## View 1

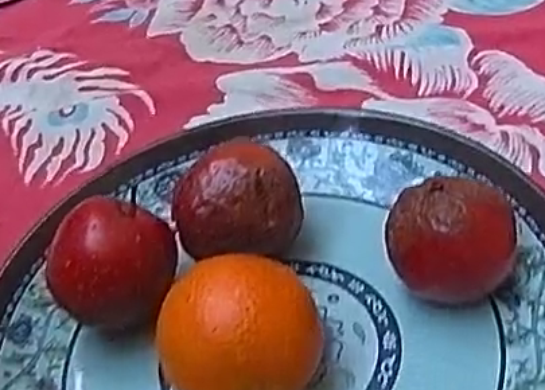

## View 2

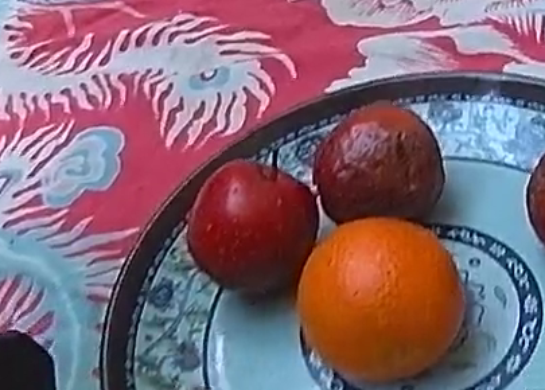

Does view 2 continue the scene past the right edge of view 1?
no

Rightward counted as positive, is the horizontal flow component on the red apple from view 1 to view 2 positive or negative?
positive

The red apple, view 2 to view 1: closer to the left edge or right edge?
left edge

